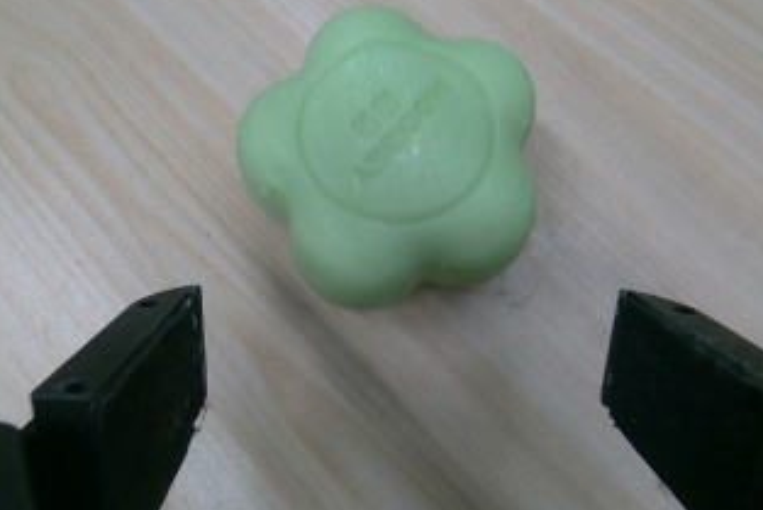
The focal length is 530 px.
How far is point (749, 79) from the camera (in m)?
0.142
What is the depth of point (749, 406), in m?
0.064
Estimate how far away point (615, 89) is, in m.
0.142
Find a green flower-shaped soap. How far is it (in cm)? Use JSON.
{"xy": [381, 140], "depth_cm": 10.4}
